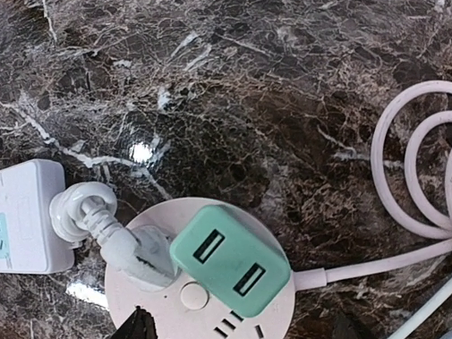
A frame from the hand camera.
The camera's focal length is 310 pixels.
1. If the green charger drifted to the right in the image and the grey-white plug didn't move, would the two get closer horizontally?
no
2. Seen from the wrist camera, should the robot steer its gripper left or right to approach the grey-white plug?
left
